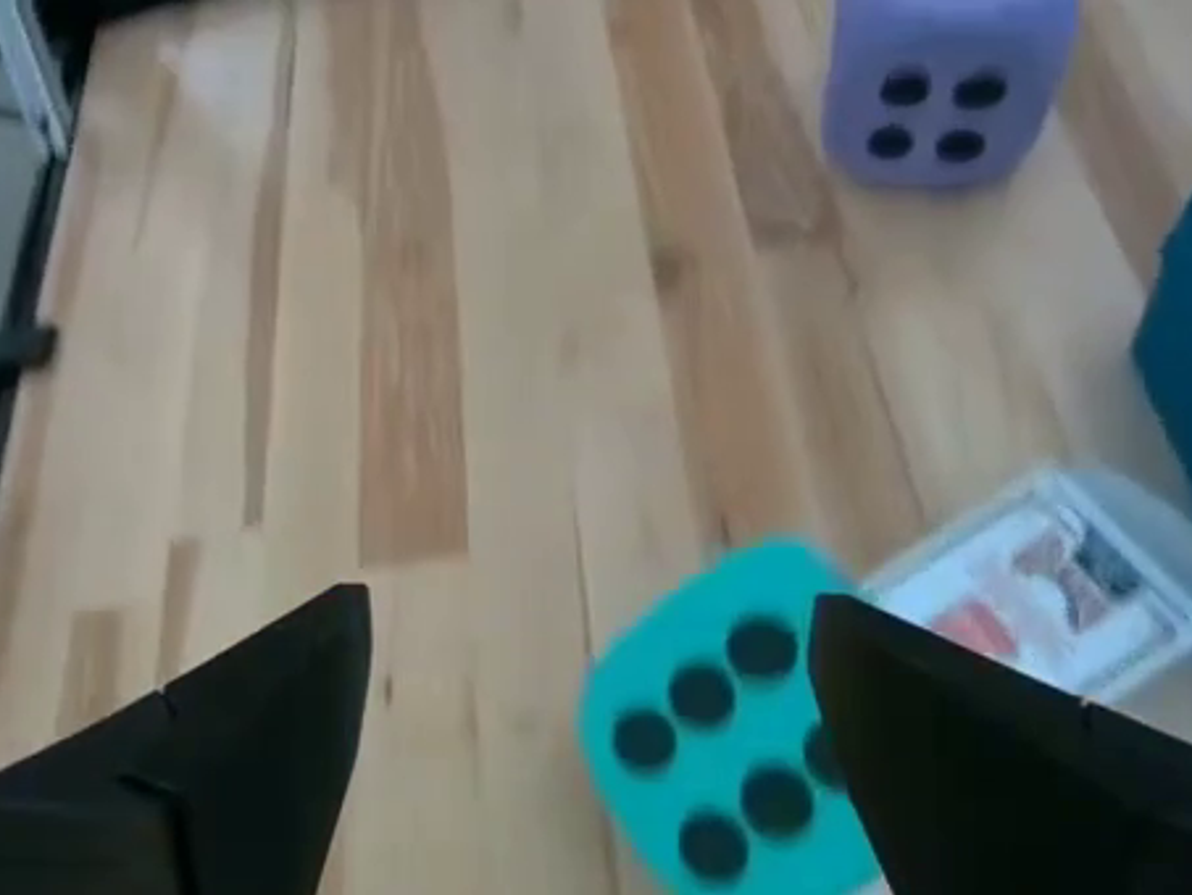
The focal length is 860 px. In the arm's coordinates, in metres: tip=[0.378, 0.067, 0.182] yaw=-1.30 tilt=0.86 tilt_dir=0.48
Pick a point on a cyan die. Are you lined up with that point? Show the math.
Cyan die: pixel (738, 738)
Where the gripper would land if lowered straight down: (663, 763)
Offset right in the image ≈ 0.018 m
Offset up in the image ≈ 0.004 m
Image right, in the arm's axes = (cos(yaw), sin(yaw)) = (cos(-1.30), sin(-1.30)) = (0.267, -0.964)
Image up, in the arm's axes = (-sin(yaw), cos(yaw)) = (0.964, 0.267)
Move = offset right * image right + offset up * image up = 0.018 * (0.267, -0.964) + 0.004 * (0.964, 0.267) = (0.009, -0.016) m
New position = tip + move = (0.378, 0.067) + (0.009, -0.016) = (0.387, 0.051) m
Distance to move = sqrt(0.009^2 + (-0.016)^2) = 0.018 m
Lined up (within 0.02 m)? 0.018 < 0.02, so yes
